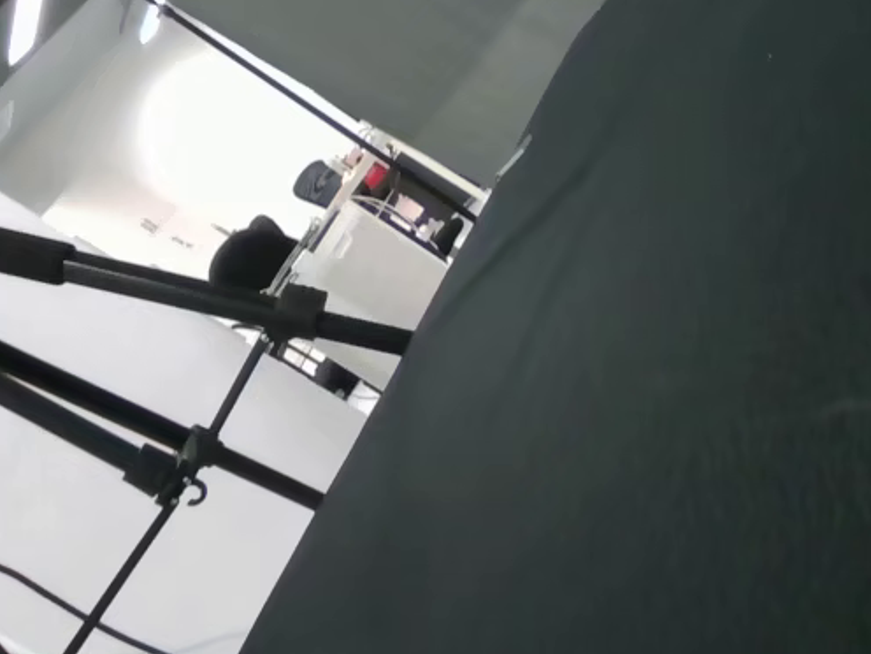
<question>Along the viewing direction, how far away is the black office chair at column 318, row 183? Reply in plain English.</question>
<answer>I'd estimate 621.0 centimeters.</answer>
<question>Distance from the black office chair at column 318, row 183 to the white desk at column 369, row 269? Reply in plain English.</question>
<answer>About 374.0 centimeters.</answer>
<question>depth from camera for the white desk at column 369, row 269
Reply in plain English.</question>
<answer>About 259.8 centimeters.</answer>
